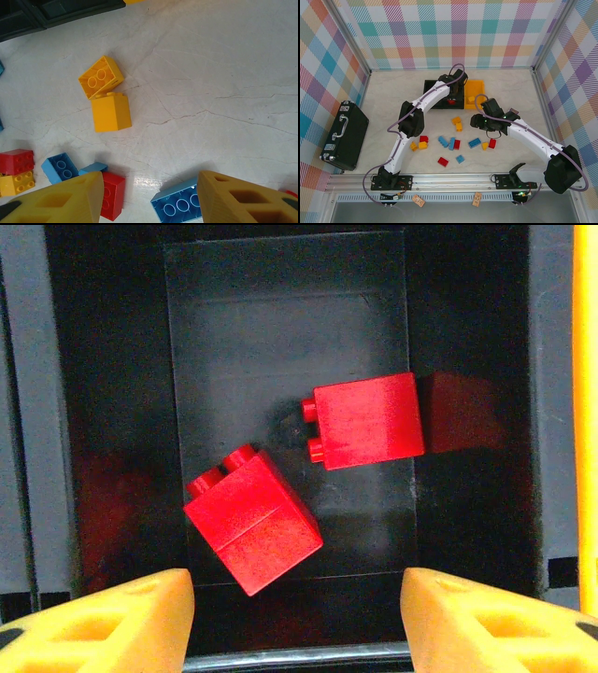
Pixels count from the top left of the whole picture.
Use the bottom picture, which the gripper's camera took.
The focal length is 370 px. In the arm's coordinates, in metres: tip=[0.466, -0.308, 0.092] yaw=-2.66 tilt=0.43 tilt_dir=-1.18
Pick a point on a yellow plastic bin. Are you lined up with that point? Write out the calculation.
Yellow plastic bin: pixel (587, 412)
Where the gripper would land: (292, 551)
Gap right in the image ≈ 0.061 m
Gap up in the image ≈ 0.043 m
Image right, in the arm's axes = (cos(yaw), sin(yaw)) = (cos(-2.66), sin(-2.66)) = (-0.886, -0.463)
Image up, in the arm's axes = (-sin(yaw), cos(yaw)) = (0.463, -0.886)
Move = gap right × image right + gap up × image up = 0.061 × (-0.886, -0.463) + 0.043 × (0.463, -0.886) = (-0.034, -0.066) m
Goal = tip + move = (0.466, -0.308) + (-0.034, -0.066) = (0.432, -0.374) m
Distance to move = √((-0.034)² + (-0.066)²) = 0.074 m
Lined up (within 0.02 m)? 0.074 ≥ 0.02, so no
